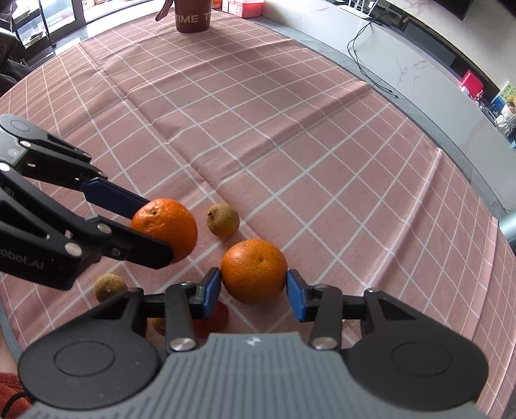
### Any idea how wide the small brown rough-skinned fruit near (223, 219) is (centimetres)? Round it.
3

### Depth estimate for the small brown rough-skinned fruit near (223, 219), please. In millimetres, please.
179

